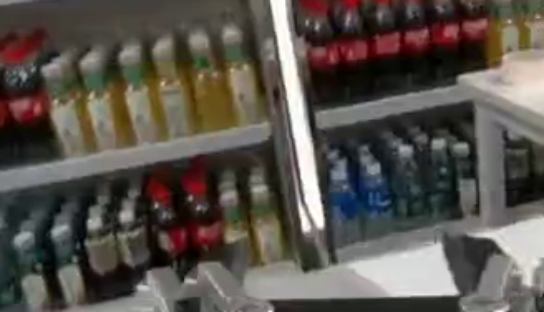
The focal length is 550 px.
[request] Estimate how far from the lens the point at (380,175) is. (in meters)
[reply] About 1.232 m.
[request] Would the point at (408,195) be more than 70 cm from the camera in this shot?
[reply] Yes.
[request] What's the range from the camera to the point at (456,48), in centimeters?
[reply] About 119.6 cm.
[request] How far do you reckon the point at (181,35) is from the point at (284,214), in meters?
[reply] About 0.462 m.
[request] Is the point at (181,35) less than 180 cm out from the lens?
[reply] Yes.
